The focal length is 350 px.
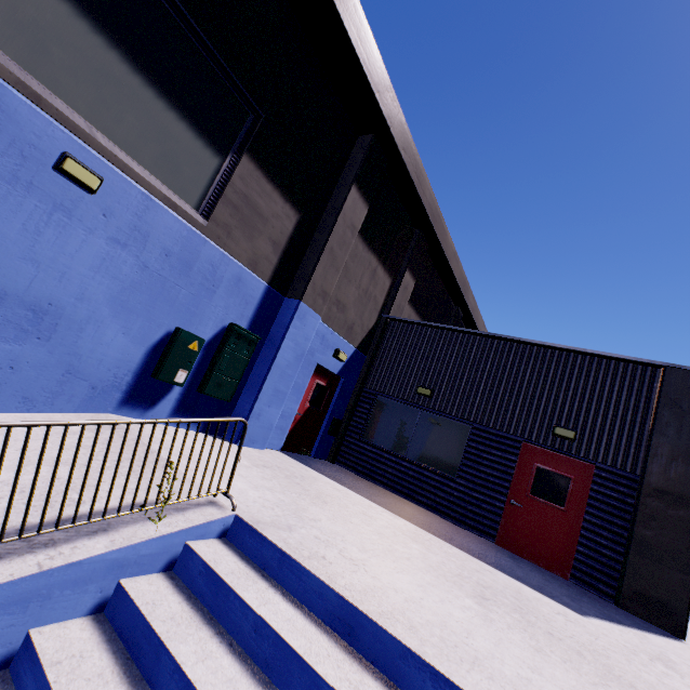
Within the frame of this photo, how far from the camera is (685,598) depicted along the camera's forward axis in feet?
20.4

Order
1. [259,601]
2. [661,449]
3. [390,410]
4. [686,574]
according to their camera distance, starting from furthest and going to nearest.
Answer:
[390,410] → [661,449] → [686,574] → [259,601]

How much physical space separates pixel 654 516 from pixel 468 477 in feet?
11.7

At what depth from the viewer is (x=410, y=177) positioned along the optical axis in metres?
10.1

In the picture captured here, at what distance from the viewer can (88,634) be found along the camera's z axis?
2.55m

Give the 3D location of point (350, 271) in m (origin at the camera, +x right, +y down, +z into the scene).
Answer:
(0.17, -2.08, 9.86)

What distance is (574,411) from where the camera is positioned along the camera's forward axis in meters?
8.25

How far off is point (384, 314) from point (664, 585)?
891 cm

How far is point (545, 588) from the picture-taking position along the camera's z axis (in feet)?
19.3

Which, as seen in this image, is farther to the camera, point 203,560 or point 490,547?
point 490,547

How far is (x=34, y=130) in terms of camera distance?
442cm

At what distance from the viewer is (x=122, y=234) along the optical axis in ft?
17.8

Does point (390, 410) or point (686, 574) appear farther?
point (390, 410)

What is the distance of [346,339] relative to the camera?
33.9 ft

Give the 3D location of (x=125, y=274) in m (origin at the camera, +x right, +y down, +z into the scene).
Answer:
(-3.53, -1.14, 5.58)

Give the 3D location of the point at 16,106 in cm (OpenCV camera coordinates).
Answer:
(-404, -294, 426)

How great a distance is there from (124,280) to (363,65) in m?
6.75

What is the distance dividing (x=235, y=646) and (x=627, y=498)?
27.0 feet

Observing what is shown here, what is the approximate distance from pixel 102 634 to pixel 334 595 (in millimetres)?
1766

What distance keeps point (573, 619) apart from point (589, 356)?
19.2 ft

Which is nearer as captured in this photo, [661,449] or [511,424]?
[661,449]

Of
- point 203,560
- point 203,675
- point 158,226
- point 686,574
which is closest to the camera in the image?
point 203,675

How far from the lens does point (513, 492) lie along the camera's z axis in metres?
8.33
